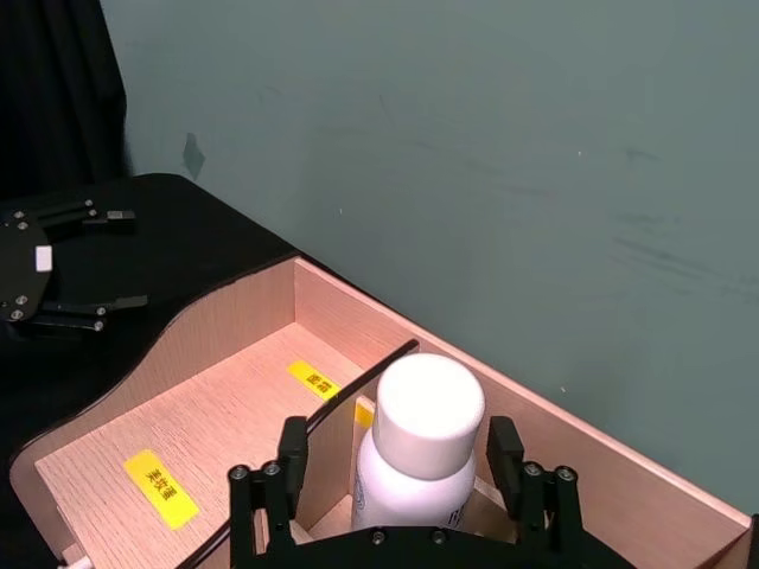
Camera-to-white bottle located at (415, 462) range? About 5.8 inches.
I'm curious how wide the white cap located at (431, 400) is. My estimate is 1.3 inches.
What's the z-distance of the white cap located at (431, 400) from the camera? Depth: 5.8 inches.
